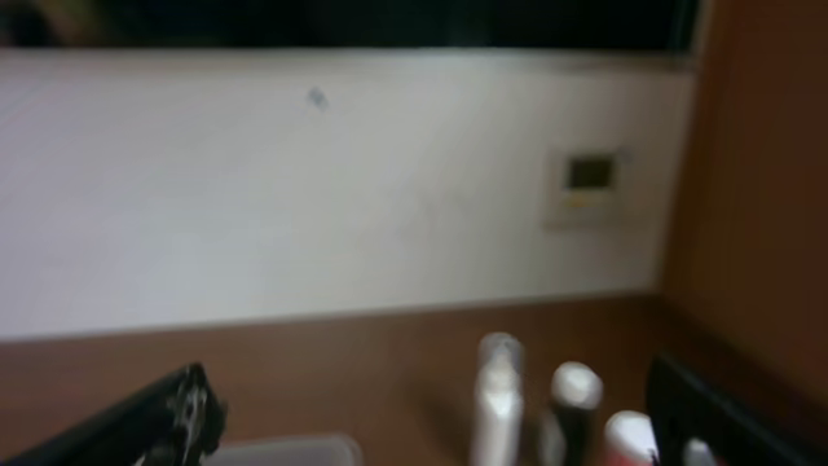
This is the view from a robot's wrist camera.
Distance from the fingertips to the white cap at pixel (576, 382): 0.314 meters.
